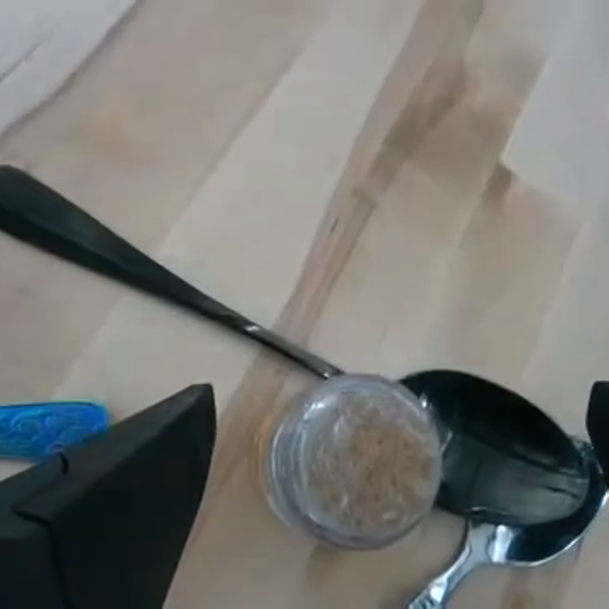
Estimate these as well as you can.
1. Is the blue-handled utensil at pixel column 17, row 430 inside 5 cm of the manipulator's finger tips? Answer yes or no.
No
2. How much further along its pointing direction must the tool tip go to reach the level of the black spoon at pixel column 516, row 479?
45 mm
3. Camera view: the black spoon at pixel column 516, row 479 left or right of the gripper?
Right
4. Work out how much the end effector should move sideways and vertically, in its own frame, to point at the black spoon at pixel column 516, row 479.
40 mm to the right, then 52 mm down
